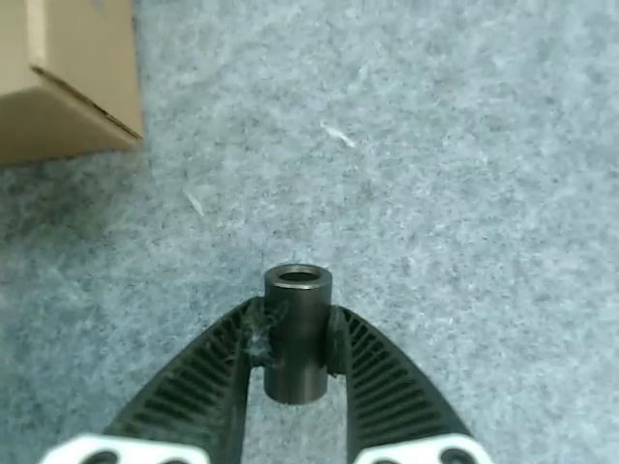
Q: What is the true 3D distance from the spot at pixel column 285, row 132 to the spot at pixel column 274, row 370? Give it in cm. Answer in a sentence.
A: Measured in 3D, the distance from the spot at pixel column 285, row 132 to the spot at pixel column 274, row 370 is 8.4 centimetres.
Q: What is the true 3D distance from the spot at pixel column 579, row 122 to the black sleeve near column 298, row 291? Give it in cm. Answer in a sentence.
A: As the crow flies, the spot at pixel column 579, row 122 to the black sleeve near column 298, row 291 is 11.6 centimetres.
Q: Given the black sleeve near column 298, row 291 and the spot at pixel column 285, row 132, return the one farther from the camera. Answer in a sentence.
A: Comparing the spot at pixel column 285, row 132 and the black sleeve near column 298, row 291, the more distant object is the spot at pixel column 285, row 132.
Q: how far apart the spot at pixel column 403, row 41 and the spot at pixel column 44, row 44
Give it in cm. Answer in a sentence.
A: The distance of the spot at pixel column 403, row 41 from the spot at pixel column 44, row 44 is about 11.3 centimetres.
